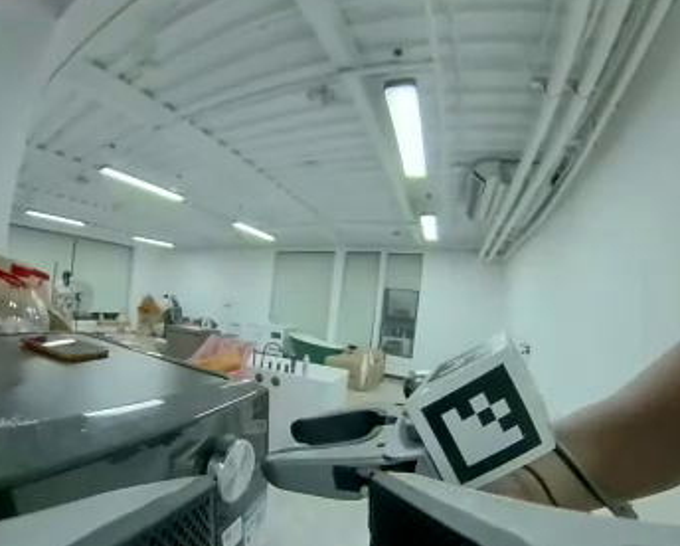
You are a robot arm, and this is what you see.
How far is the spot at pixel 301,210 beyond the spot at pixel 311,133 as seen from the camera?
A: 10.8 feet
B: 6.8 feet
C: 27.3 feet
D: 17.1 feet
B: 6.8 feet
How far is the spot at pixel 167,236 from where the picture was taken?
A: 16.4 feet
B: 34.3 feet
A: 16.4 feet
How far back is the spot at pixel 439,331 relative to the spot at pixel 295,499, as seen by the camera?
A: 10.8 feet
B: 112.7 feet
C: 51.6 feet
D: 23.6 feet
A: 10.8 feet
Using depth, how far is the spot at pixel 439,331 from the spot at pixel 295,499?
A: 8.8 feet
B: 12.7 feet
B: 12.7 feet
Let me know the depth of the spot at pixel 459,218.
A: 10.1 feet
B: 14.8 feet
B: 14.8 feet
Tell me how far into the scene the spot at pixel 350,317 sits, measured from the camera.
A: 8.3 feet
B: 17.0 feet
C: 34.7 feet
B: 17.0 feet
